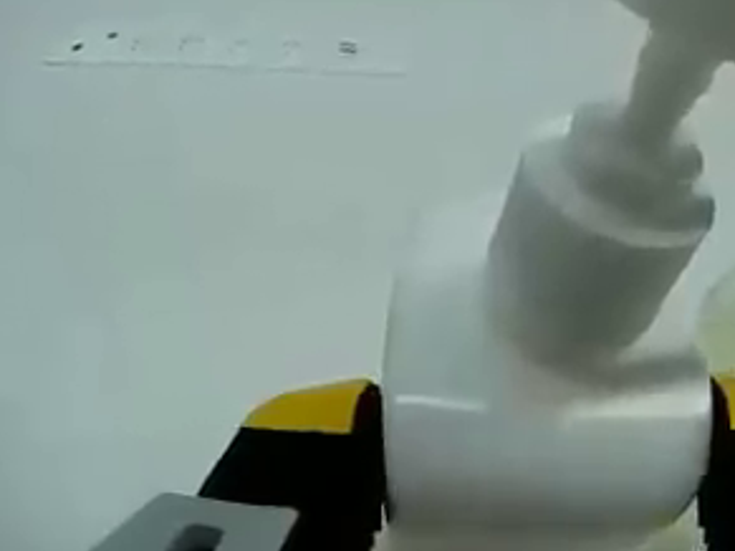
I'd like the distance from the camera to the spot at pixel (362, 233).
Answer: Around 27.3 centimetres.
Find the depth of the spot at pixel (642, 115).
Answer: Somewhere near 5.8 centimetres.
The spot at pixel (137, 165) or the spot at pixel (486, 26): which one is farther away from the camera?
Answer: The farther one is the spot at pixel (486, 26).
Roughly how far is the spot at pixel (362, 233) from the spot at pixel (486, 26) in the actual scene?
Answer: I get 28.7 centimetres.
